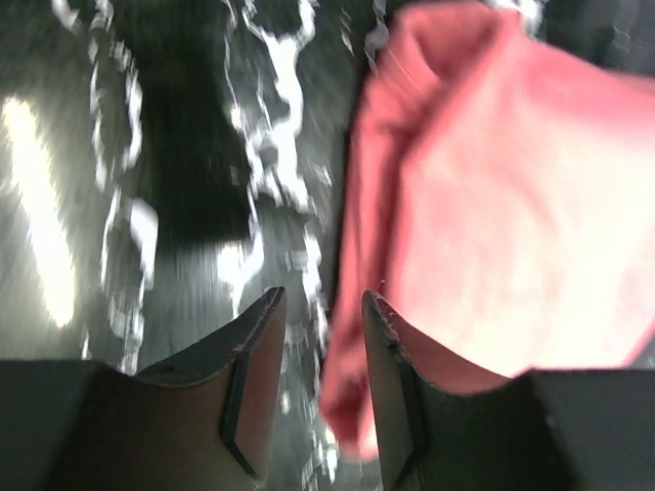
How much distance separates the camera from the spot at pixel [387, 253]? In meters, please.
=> ~0.170 meters.
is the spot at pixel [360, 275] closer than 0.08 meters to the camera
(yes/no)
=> No.
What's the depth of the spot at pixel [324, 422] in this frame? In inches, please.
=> ~9.4 inches.
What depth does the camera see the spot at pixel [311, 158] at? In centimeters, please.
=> ~16.1 centimeters.
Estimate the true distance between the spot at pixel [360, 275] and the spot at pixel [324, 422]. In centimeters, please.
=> ~11.3 centimeters.
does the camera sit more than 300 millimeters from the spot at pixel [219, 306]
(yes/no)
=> No.
